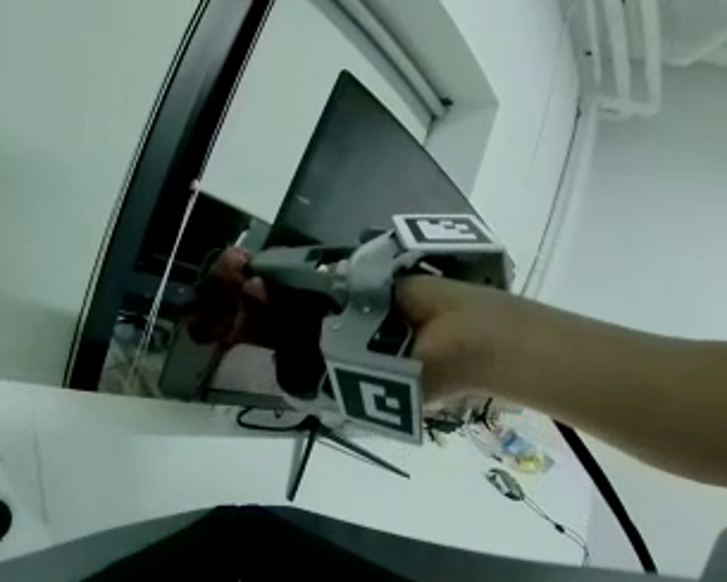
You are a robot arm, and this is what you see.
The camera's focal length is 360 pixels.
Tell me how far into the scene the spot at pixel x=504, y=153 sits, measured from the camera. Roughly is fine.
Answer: Approximately 130 centimeters.
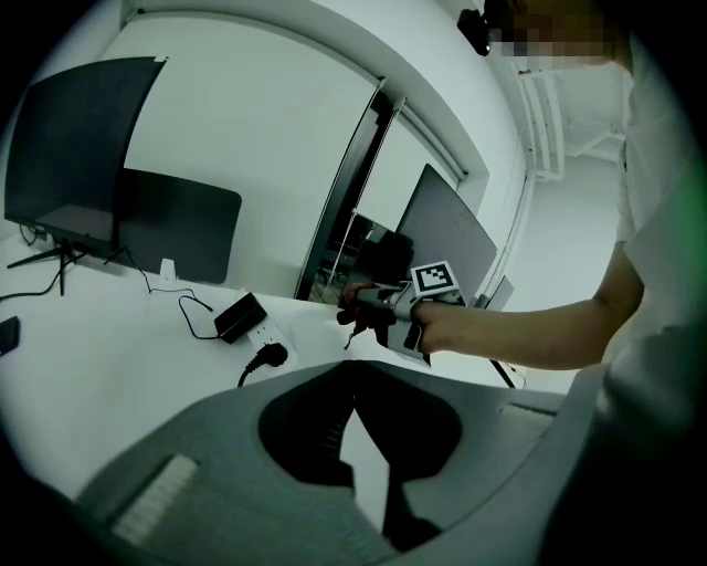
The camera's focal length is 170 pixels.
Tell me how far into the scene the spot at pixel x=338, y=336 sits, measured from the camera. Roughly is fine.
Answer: Approximately 42 centimeters.
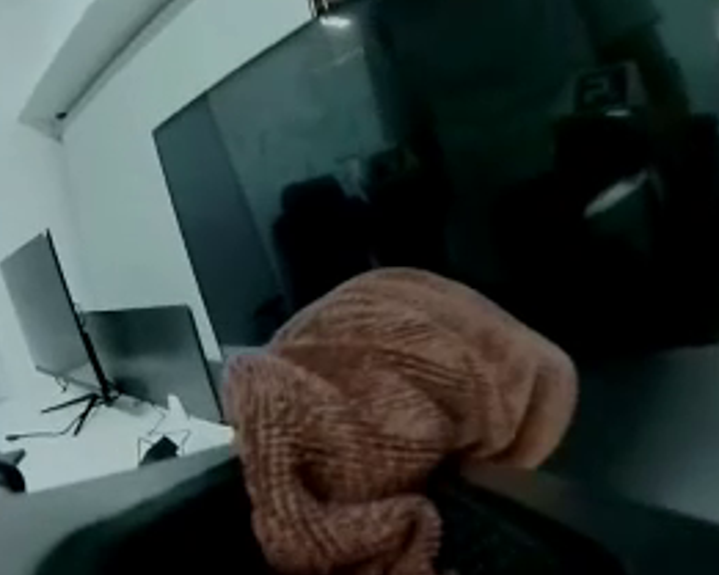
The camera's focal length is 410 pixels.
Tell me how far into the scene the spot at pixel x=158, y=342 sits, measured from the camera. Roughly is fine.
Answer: Approximately 82 centimeters.
